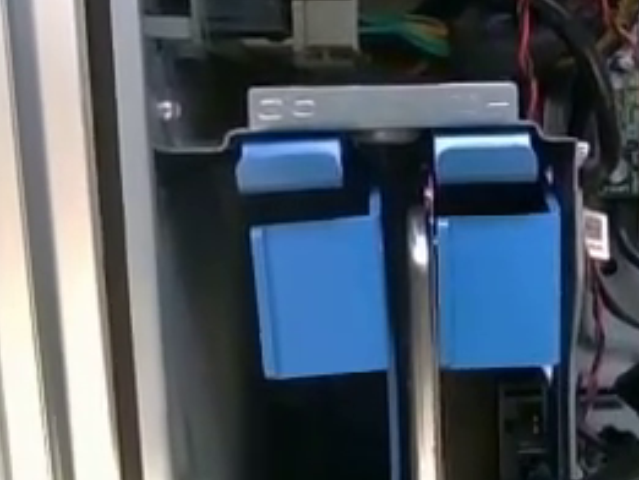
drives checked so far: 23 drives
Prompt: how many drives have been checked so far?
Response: 23 drives

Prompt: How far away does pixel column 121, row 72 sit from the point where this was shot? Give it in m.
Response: 0.149 metres

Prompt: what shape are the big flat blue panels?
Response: roughly rectangular

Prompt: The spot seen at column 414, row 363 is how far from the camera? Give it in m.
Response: 0.171 metres

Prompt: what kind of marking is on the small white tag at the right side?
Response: a dark square code

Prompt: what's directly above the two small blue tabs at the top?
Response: a grey metal bracket

